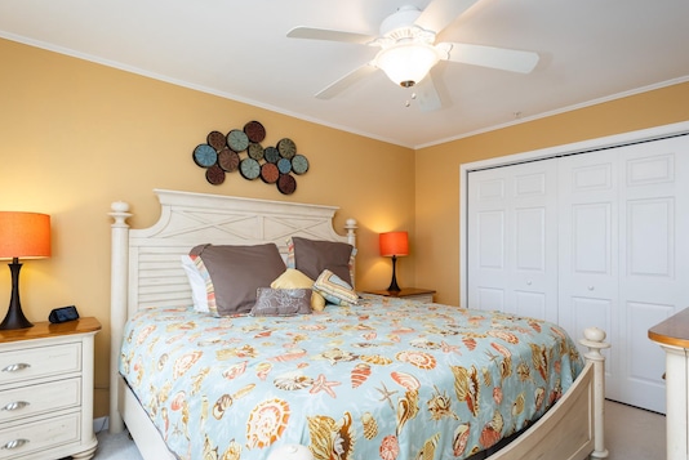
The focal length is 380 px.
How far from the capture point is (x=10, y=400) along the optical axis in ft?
6.19

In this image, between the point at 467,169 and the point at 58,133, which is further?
the point at 467,169

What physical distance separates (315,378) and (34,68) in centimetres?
257

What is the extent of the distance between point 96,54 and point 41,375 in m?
1.94

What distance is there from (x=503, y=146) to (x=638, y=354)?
6.86 feet

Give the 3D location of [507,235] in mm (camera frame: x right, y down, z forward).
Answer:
(1589, 52, 3660)

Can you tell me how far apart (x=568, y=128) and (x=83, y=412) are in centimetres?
397

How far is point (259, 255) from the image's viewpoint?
2.63 meters

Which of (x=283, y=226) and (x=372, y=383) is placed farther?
(x=283, y=226)

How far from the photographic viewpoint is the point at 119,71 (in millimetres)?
2669

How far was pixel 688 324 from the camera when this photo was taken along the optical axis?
1087 mm

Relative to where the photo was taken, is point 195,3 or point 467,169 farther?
point 467,169

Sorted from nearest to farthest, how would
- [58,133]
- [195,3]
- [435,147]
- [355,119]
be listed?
[195,3] → [58,133] → [355,119] → [435,147]

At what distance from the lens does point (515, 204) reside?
3613 millimetres

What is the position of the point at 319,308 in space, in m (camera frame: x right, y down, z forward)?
(-0.16, 0.51, 2.46)

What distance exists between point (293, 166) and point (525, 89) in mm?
1982

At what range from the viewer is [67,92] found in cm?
249

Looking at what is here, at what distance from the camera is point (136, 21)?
2.15 metres

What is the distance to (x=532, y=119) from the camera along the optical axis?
347cm

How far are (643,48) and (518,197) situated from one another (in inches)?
61.0

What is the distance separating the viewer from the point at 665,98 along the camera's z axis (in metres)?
2.74

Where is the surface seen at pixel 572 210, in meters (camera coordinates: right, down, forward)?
(1.96, -0.16, 3.23)

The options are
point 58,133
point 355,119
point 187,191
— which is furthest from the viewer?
point 355,119
